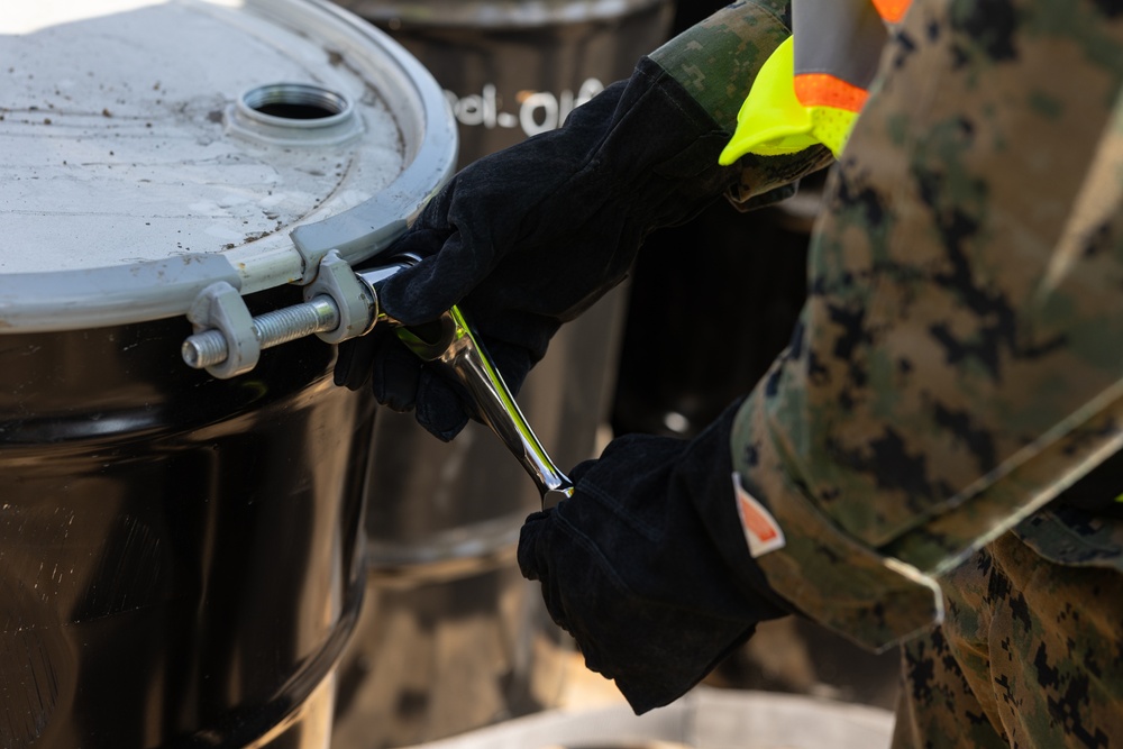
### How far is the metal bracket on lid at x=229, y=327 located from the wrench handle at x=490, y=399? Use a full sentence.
The estimated distance from the wrench handle at x=490, y=399 to the metal bracket on lid at x=229, y=327 is 18.0 centimetres.

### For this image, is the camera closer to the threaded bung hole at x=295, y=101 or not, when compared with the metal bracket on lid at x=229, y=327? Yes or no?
no

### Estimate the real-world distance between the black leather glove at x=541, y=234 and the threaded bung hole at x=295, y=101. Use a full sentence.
Taking depth into account, the black leather glove at x=541, y=234 and the threaded bung hole at x=295, y=101 are 18.6 centimetres apart.

